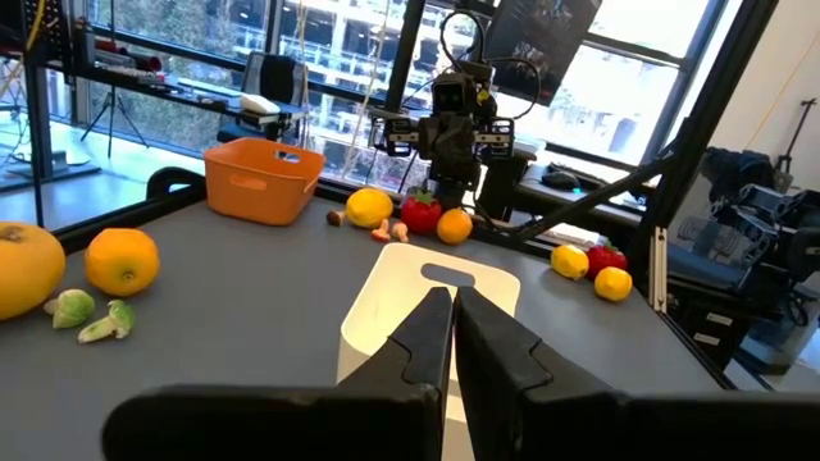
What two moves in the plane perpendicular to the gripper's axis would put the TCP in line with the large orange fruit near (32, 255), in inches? left by 11.5 inches, down by 2.4 inches
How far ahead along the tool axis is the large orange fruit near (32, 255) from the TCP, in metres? about 0.181 metres
